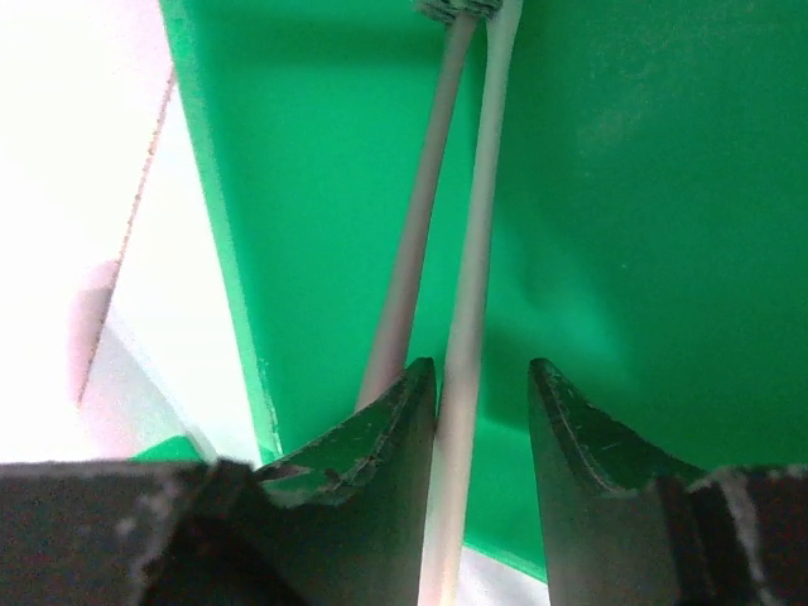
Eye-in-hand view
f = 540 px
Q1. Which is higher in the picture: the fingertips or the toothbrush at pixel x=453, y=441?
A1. the fingertips

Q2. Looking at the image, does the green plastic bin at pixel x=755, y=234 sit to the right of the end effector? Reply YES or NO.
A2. YES

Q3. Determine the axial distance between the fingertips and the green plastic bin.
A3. around 9 millimetres

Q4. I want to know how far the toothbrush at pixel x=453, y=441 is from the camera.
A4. around 130 millimetres

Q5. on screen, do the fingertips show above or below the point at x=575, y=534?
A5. above

